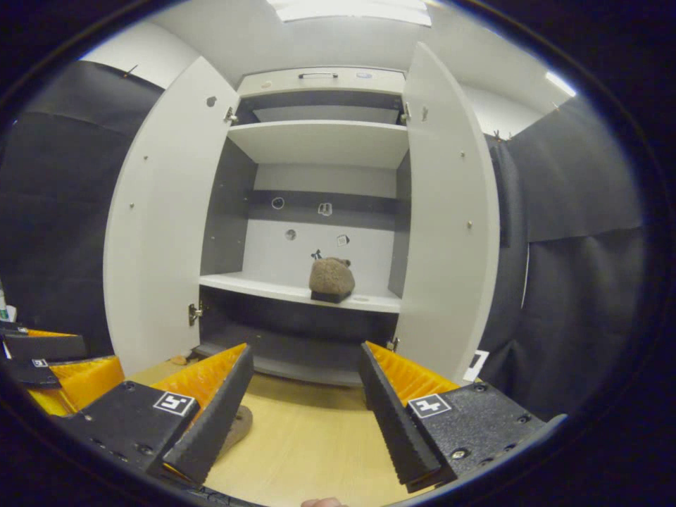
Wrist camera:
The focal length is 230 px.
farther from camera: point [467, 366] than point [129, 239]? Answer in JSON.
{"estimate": false}
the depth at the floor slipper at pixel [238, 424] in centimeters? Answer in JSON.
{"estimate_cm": 25.3}
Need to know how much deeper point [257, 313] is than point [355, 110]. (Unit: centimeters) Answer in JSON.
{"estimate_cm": 13.5}
